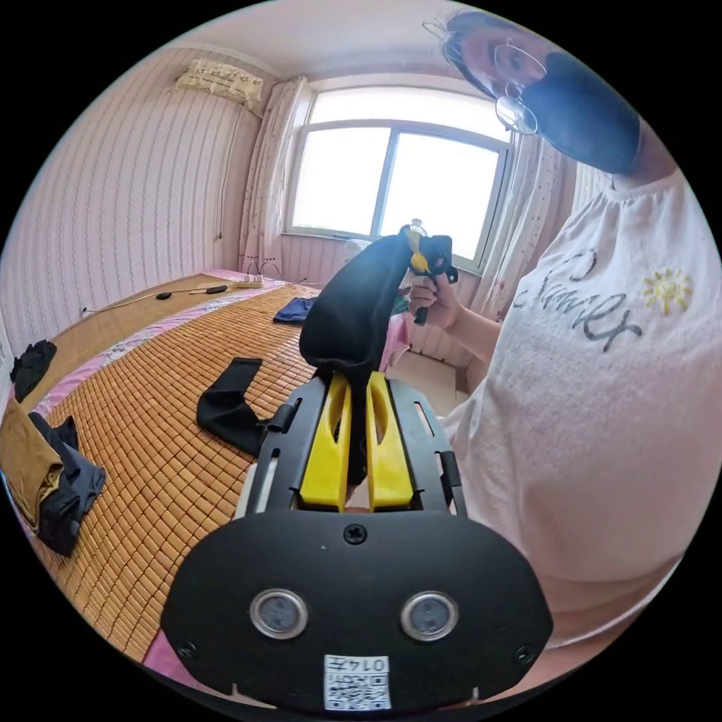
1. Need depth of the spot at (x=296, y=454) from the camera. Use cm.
7.1cm
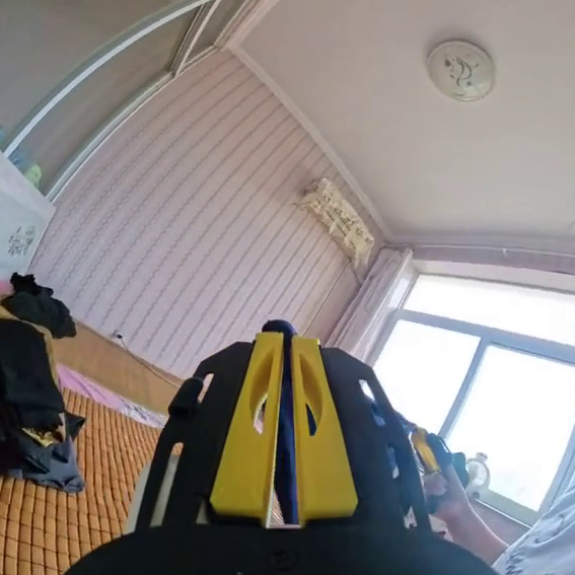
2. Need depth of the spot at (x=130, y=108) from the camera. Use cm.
182.3cm
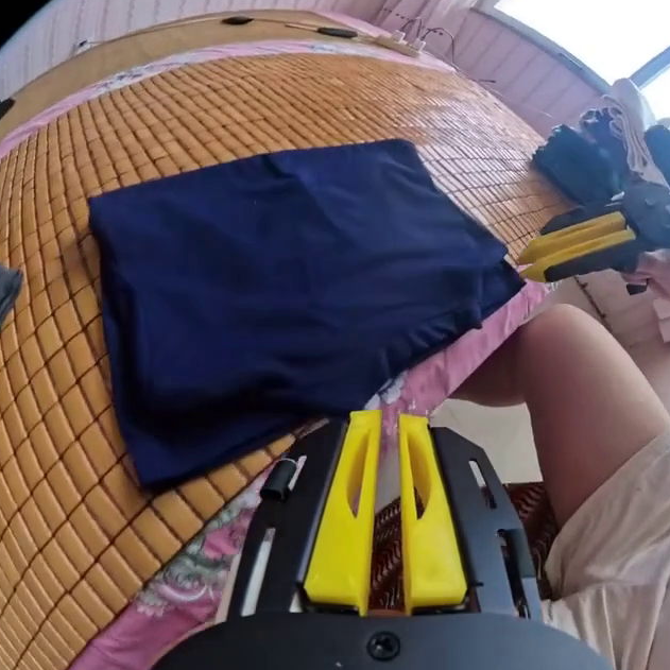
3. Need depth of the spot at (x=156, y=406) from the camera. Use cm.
21.8cm
